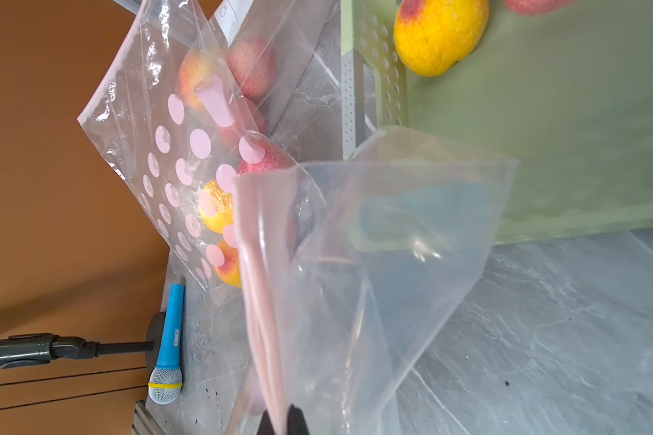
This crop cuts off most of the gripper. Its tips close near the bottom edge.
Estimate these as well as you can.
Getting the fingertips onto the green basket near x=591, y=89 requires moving 7.3 inches to the right, 3.4 inches up and 5.8 inches forward.
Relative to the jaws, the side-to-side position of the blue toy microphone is 7.3 inches to the left.
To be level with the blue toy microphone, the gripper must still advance 11.1 inches.
